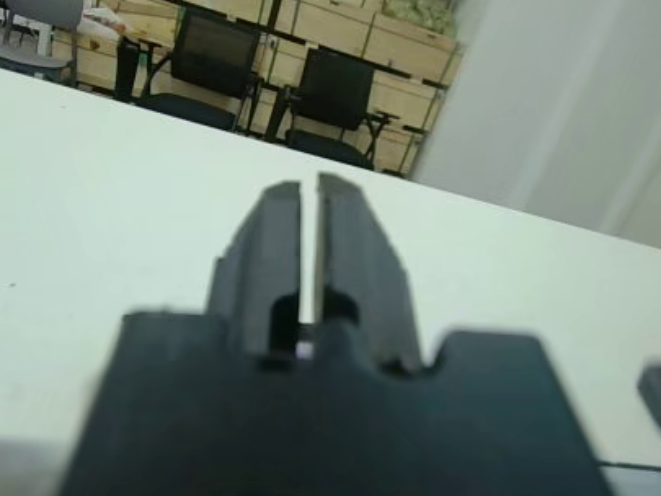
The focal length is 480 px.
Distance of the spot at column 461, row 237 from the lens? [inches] 21.4 inches
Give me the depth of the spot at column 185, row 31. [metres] 2.632 metres
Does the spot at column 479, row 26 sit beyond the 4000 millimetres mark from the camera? no
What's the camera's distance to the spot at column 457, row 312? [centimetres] 36.9 centimetres
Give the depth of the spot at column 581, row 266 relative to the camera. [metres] 0.576 metres
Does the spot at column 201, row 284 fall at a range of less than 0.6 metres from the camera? yes
